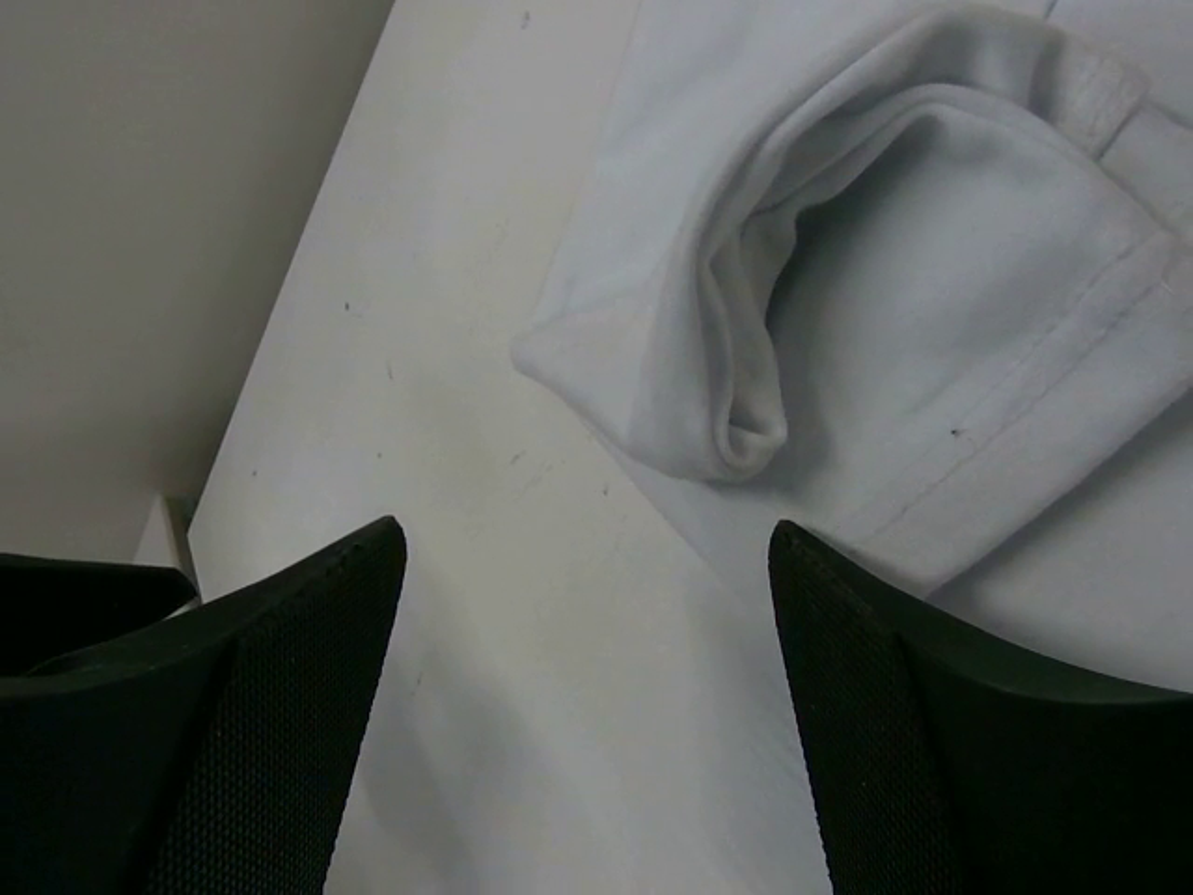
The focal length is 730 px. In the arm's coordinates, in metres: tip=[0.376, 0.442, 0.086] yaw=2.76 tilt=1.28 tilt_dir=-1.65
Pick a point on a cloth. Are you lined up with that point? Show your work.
Cloth: at (867, 297)
Going straight down, the gripper lands at: (761, 563)
Offset right in the picture ≈ 0.055 m
Offset up in the picture ≈ 0.041 m
Picture right, in the arm's axes = (cos(yaw), sin(yaw)) = (cos(2.76), sin(2.76)) = (-0.928, 0.372)
Picture up, in the arm's axes = (-sin(yaw), cos(yaw)) = (-0.372, -0.928)
Move = offset right × picture right + offset up × picture up = 0.055 × (-0.928, 0.372) + 0.041 × (-0.372, -0.928) = (-0.066, -0.018) m
Target = tip + move = (0.376, 0.442) + (-0.066, -0.018) = (0.310, 0.424) m
Distance to move = √((-0.066)² + (-0.018)²) = 0.068 m
Lined up (within 0.02 m)? 0.068 ≥ 0.02, so no
